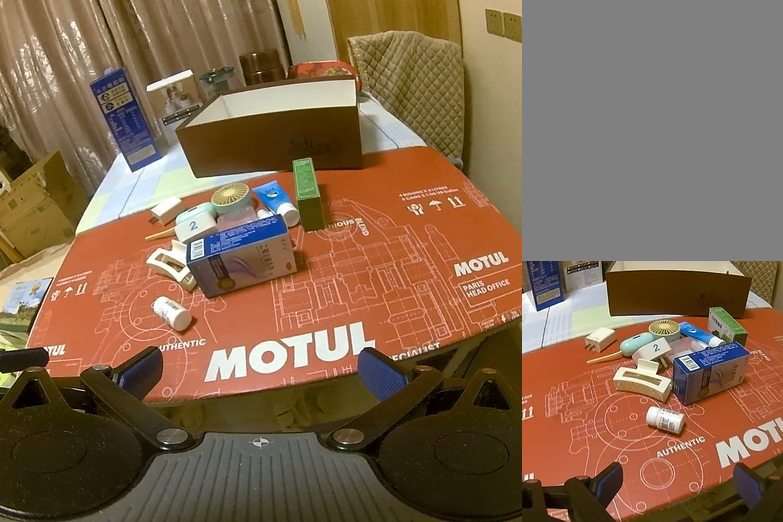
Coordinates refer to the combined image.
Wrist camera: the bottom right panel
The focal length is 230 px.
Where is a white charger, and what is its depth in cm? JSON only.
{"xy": [601, 338], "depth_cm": 41.5}
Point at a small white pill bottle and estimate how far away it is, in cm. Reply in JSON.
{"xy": [665, 420], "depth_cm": 29.7}
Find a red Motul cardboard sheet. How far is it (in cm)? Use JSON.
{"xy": [777, 387], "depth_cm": 38.8}
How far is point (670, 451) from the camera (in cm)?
29.5
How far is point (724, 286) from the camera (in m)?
0.47
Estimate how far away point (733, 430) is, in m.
0.32
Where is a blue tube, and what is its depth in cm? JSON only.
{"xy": [700, 333], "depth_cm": 45.7}
